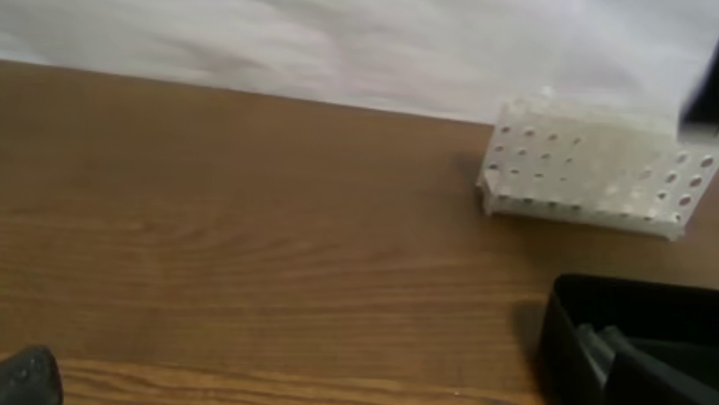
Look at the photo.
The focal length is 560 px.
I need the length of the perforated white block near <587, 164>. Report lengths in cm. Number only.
19.4
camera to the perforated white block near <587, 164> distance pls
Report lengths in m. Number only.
0.471
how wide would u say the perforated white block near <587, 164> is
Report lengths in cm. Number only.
10.1
